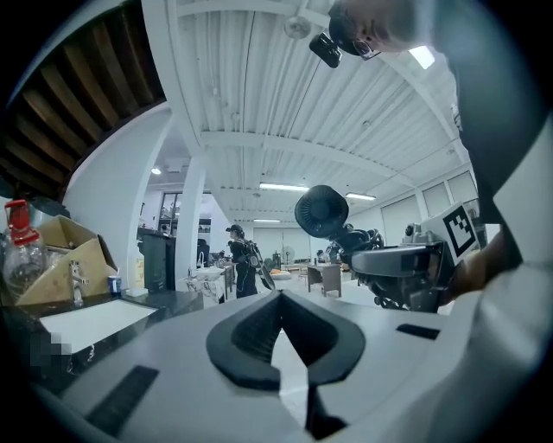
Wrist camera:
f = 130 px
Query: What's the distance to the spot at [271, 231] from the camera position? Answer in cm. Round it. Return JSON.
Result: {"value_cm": 488}
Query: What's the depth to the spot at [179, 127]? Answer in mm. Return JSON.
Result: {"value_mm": 1228}
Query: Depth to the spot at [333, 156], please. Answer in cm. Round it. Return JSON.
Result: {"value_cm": 215}
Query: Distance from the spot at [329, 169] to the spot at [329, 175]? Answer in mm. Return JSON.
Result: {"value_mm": 278}
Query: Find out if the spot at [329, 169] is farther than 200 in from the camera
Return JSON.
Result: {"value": false}
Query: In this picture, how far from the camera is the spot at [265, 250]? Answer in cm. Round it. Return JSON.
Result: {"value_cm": 471}
